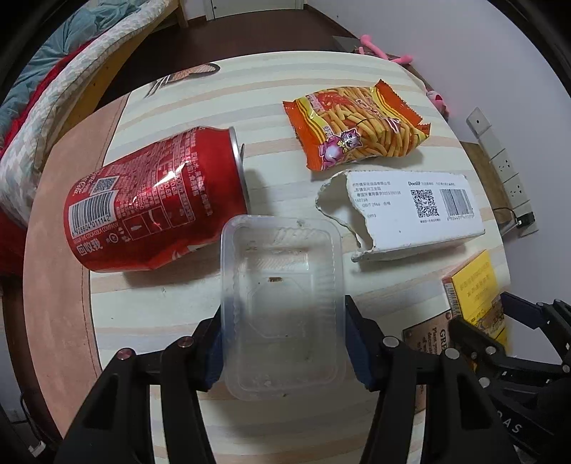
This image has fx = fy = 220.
- need distance the surface at (370, 296) to the glossy orange snack bag at (357, 129)
Give it in millimetres.
- 110 millimeters
- Relative to the camera, is the striped desk at (271, 89) nearer than the surface at (250, 371)?
- No
- Locate a dented red can and estimate the distance from the camera (millimetres).
- (153, 200), 82 millimeters
- Point to the torn white cardboard box.
- (410, 214)
